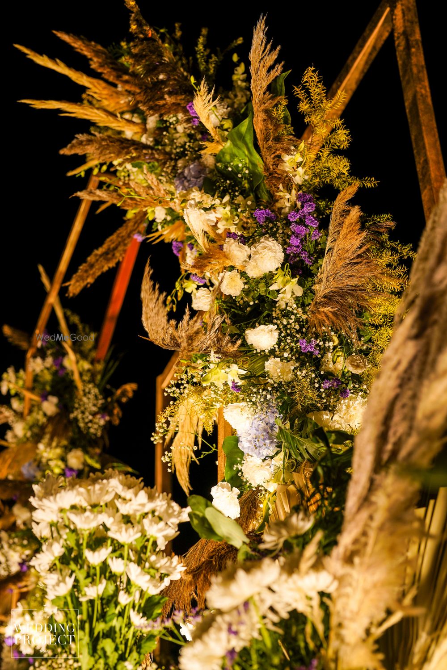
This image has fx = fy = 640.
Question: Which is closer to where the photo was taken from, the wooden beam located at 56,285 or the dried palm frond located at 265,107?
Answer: dried palm frond

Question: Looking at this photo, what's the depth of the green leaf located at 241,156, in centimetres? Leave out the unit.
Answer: 109.7

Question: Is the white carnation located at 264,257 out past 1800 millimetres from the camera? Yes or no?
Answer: no

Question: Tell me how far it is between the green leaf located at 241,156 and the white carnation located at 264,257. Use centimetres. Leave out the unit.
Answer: 21.1

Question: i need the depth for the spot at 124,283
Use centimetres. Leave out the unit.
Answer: 177.5

